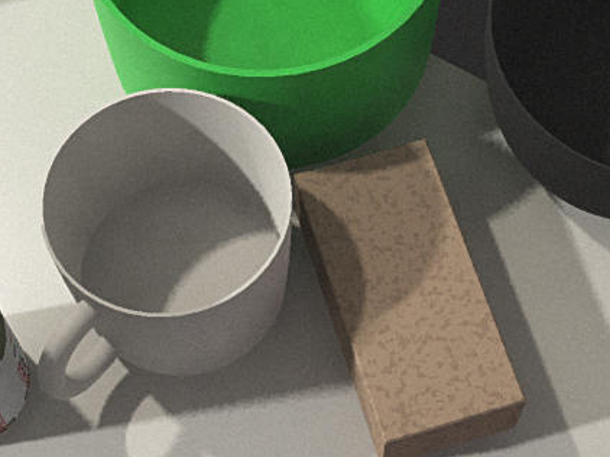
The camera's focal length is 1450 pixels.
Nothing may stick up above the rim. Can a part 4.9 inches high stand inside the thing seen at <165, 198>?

Nope.

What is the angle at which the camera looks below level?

66 deg.

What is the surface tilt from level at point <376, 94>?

89 deg.

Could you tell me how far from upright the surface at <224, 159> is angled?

3 deg.

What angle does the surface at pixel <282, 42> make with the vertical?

90 deg.

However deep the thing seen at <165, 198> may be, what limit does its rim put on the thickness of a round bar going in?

3.5 inches.

